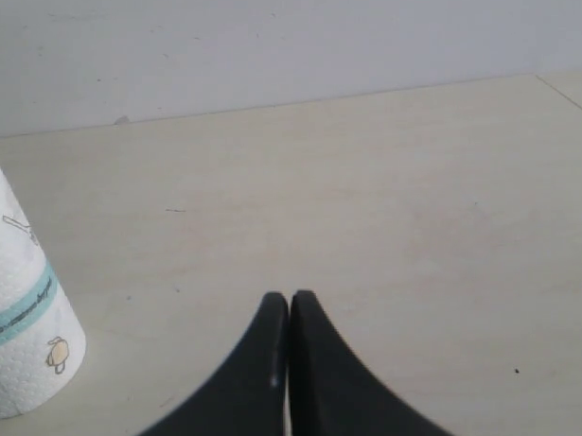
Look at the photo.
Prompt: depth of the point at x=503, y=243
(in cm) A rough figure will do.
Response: Depth: 39 cm.

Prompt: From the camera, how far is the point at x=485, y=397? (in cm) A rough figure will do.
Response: 29 cm, roughly.

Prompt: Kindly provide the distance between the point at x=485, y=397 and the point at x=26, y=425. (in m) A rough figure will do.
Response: Close to 0.29 m.

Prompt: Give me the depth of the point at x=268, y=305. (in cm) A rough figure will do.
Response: 11 cm.

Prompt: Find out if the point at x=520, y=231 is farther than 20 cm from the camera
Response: yes

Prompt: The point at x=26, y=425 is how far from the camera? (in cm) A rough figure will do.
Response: Looks like 30 cm.

